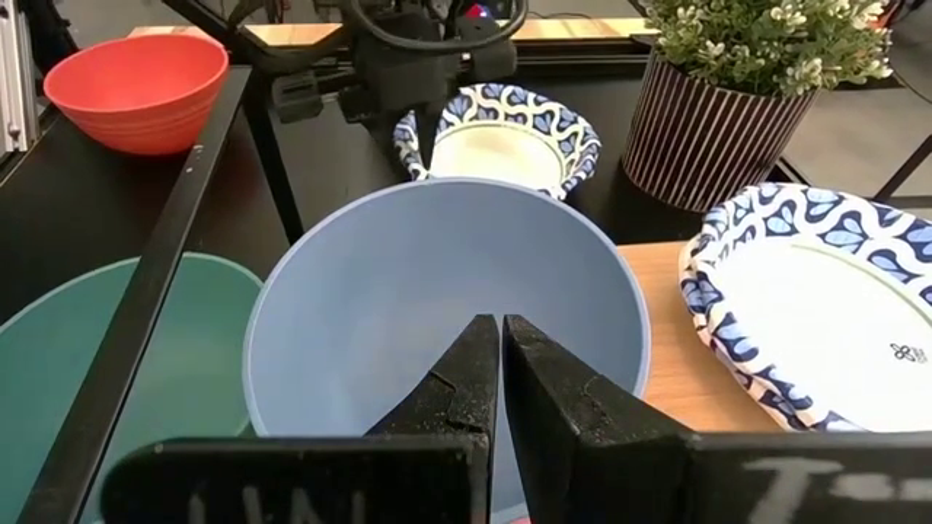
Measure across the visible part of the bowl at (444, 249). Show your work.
Actual size ≈ 14.7 cm
Edge pixels: (249, 328), (631, 272)
Size in the image = √((631 − 249)² + (328 − 272)²) = 386 px
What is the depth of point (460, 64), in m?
0.34
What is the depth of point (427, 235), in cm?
23.3
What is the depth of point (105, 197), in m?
0.41
